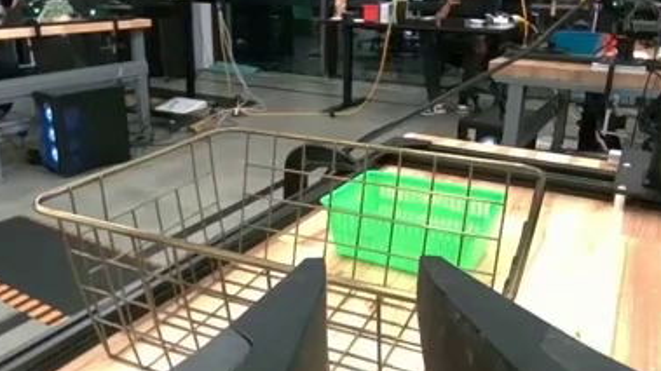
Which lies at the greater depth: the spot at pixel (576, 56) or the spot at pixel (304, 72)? the spot at pixel (304, 72)
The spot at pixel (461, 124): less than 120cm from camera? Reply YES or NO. NO
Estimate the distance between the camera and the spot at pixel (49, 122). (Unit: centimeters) 310cm
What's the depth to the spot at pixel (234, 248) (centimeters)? 54cm
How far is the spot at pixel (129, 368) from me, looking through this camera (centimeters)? 38cm
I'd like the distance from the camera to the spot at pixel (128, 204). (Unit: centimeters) 286cm
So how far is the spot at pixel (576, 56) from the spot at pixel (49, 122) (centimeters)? 266cm
